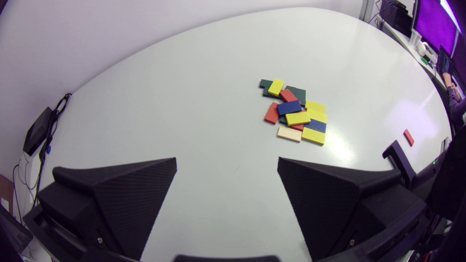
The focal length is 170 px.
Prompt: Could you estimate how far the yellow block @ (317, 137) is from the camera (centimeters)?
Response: 24.2 centimeters.

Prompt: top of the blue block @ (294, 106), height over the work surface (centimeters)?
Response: 1.8 centimeters.

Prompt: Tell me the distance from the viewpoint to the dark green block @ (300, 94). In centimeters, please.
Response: 29.7 centimeters.

